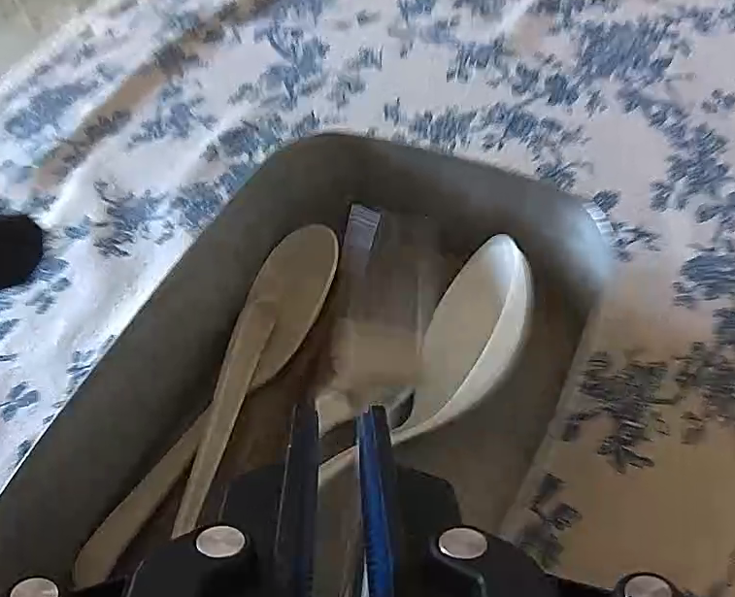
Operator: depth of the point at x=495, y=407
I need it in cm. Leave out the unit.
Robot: 19.7
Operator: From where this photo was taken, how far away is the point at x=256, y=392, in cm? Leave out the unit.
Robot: 20.6
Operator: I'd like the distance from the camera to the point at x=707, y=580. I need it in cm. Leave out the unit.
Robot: 15.2
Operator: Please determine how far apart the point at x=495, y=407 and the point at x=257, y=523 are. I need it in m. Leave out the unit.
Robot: 0.125
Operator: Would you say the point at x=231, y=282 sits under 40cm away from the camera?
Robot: Yep
